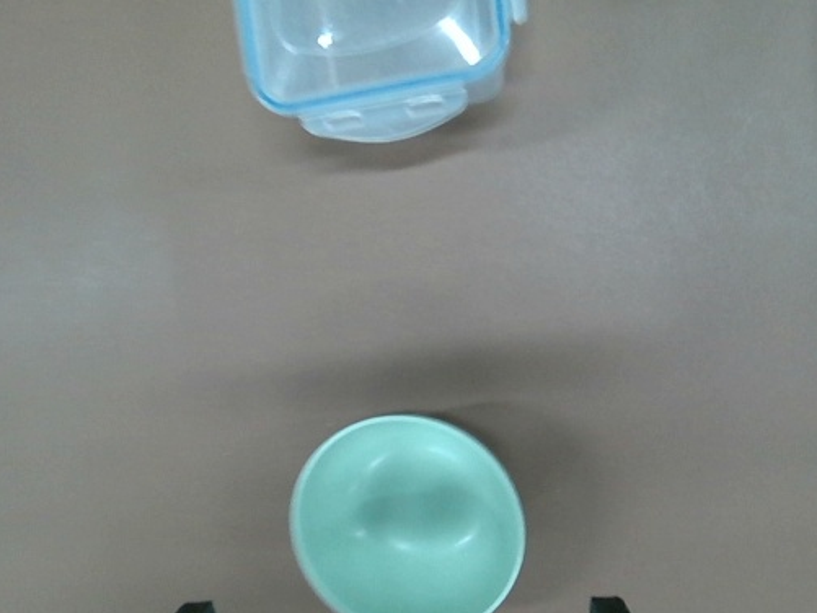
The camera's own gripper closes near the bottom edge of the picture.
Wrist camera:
How far are the gripper fingertips from the green bowl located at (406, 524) in cm? Just the number.
24.2
